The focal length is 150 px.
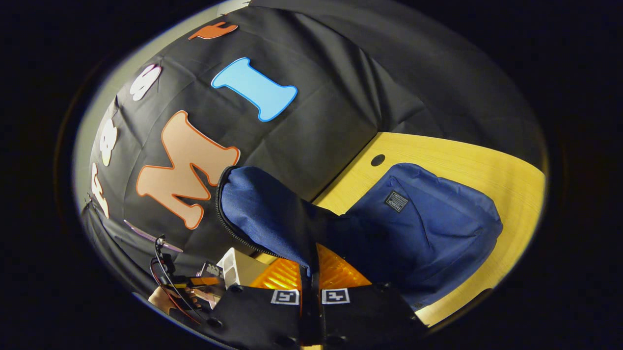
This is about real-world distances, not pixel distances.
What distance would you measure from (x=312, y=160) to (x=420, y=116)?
409mm

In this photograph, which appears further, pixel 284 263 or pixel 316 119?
pixel 316 119

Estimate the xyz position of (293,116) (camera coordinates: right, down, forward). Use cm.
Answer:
(-4.6, -17.6, 36.4)

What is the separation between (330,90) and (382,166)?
28.7cm

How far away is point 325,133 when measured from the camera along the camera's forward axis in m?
0.41

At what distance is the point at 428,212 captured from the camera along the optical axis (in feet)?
0.56

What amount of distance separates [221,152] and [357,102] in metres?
0.43

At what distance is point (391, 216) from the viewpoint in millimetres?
222

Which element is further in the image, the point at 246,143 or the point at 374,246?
the point at 246,143

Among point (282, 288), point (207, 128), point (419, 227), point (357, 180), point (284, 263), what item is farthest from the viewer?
point (357, 180)

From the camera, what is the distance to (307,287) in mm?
67

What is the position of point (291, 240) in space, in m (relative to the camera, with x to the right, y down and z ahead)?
(-0.015, 0.053, 0.097)

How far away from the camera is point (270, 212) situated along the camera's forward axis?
10.4 centimetres

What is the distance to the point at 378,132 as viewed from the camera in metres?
0.48

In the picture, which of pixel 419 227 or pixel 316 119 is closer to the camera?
pixel 419 227

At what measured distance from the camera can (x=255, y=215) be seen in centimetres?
9.6

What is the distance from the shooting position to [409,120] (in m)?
0.38

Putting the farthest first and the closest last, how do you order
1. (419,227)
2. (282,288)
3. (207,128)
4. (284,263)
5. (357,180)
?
(357,180) → (207,128) → (419,227) → (284,263) → (282,288)

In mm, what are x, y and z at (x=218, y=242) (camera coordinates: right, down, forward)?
(-336, 265, 391)

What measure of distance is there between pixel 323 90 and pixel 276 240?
422mm

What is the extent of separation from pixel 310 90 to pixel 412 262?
1.571ft

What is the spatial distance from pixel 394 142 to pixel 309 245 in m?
0.42

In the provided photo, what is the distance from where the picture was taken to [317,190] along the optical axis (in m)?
0.48
